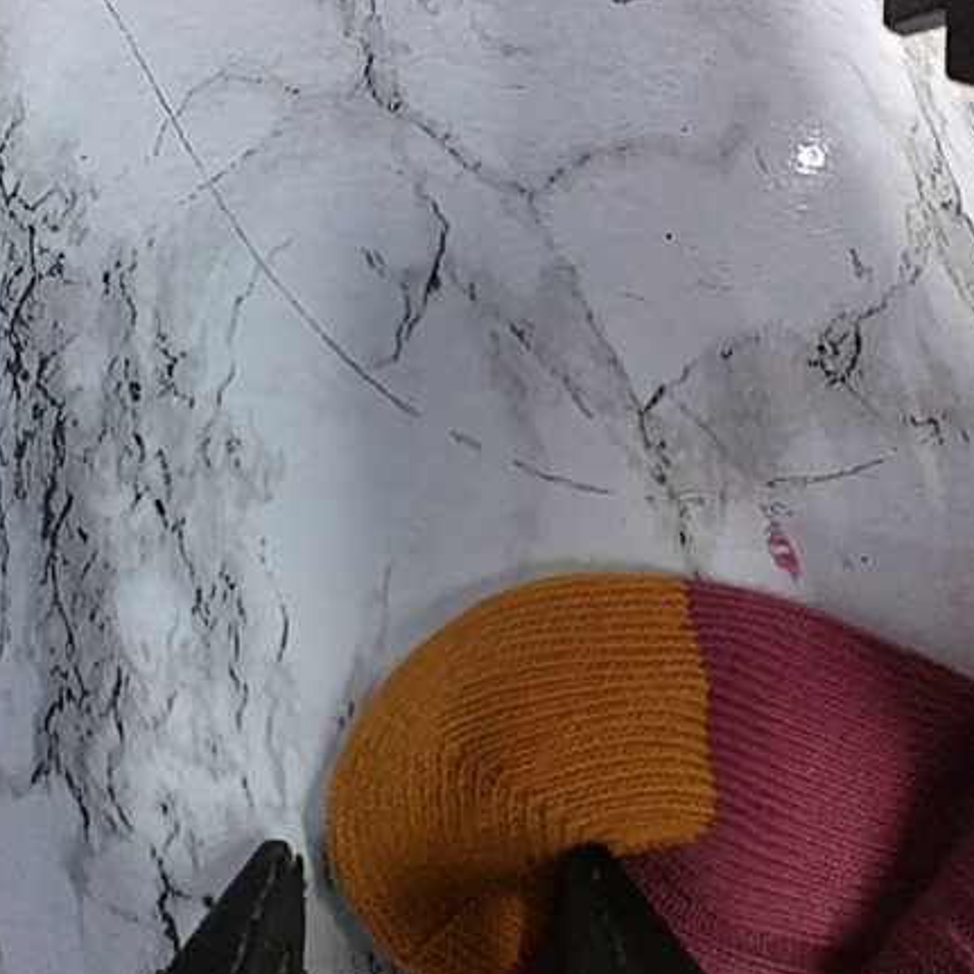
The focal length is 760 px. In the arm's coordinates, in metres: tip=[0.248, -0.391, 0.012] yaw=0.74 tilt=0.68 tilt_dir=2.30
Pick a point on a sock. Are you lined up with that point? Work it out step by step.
Sock: pixel (783, 762)
Where the gripper would land, going straight down: (431, 875)
Error right in the image ≈ 0.048 m
Error up in the image ≈ 0.013 m
Image right, in the arm's axes = (cos(yaw), sin(yaw)) = (cos(0.74), sin(0.74)) = (0.738, 0.674)
Image up, in the arm's axes = (-sin(yaw), cos(yaw)) = (-0.674, 0.738)
Move = error right · image right + error up · image up = 0.048 · (0.738, 0.674) + 0.013 · (-0.674, 0.738) = (0.027, 0.042) m
New position = tip + move = (0.248, -0.391) + (0.027, 0.042) = (0.275, -0.349) m
Length of the move = √(0.027² + 0.042²) = 0.050 m
Lined up (within 0.02 m)? 0.050 ≥ 0.02, so no
